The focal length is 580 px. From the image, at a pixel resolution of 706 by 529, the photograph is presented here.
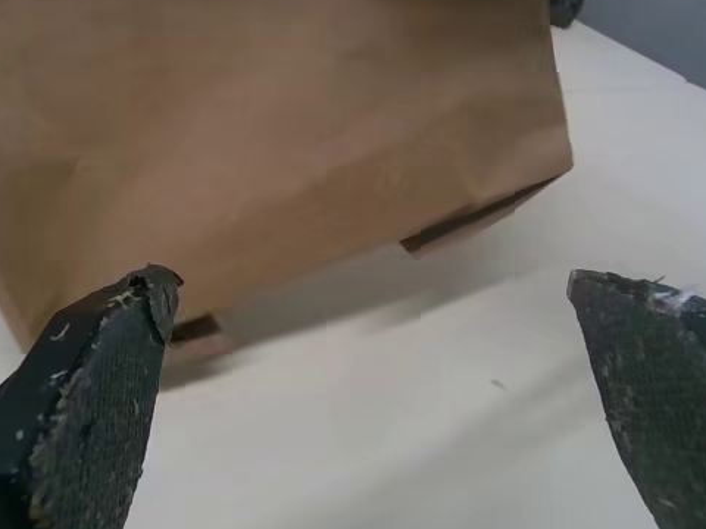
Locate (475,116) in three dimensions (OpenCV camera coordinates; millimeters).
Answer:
(45, -55, 216)

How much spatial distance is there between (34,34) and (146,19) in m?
0.03

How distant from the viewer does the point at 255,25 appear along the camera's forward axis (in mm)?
177

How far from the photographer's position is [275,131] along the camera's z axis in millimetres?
186

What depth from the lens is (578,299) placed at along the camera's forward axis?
0.10 m

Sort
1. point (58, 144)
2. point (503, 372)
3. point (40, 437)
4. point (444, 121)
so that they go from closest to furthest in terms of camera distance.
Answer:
point (40, 437) → point (58, 144) → point (444, 121) → point (503, 372)

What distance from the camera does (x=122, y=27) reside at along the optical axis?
162 mm

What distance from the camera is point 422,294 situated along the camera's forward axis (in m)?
0.28

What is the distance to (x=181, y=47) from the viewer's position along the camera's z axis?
6.70 inches

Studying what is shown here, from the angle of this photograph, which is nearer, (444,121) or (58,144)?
(58,144)

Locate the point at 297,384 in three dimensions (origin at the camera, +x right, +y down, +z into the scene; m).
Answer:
(-0.022, 0.047, 0.229)

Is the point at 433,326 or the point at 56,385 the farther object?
the point at 433,326

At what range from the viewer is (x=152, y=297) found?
0.293 feet

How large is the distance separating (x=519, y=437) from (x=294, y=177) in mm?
134

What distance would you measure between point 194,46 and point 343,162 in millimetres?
60

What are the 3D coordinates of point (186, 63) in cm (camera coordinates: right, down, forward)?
(-5.1, -6.1, 17.2)

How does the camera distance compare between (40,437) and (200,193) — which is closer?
(40,437)

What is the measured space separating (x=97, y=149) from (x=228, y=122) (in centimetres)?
4.0

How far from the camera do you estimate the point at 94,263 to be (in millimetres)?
173

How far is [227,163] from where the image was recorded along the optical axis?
181 millimetres

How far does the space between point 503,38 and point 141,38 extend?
129mm

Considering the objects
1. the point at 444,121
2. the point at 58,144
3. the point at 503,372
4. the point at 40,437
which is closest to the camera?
the point at 40,437
